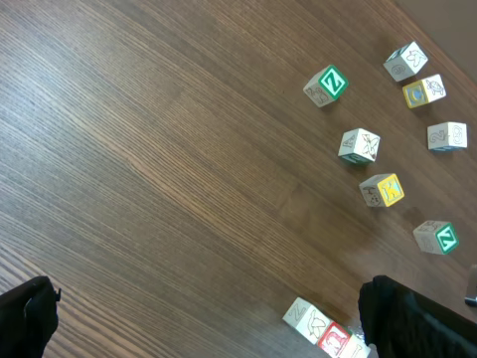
Lining the jaws up with the neighbour cube at pixel x=407, y=59 requires a translation of 0.235 m to the right and 0.034 m up.
